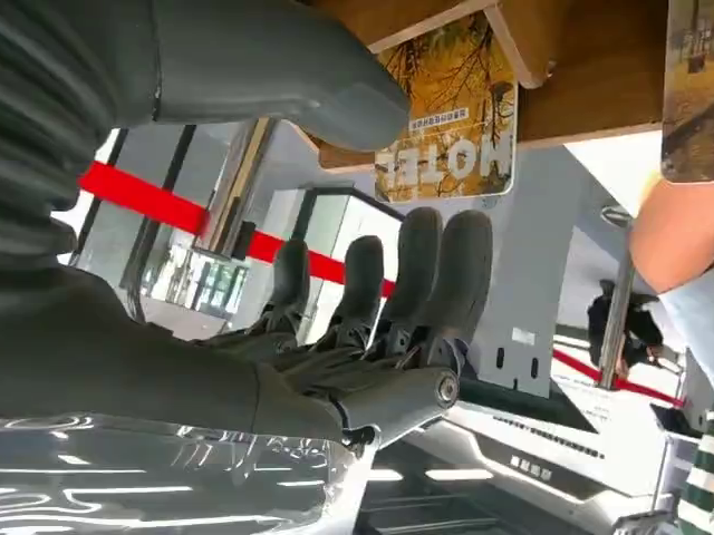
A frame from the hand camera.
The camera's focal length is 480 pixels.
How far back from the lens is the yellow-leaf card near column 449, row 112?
13.5 centimeters

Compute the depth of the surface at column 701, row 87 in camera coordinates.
8.3 centimeters

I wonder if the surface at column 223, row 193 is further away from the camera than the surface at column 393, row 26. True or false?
true

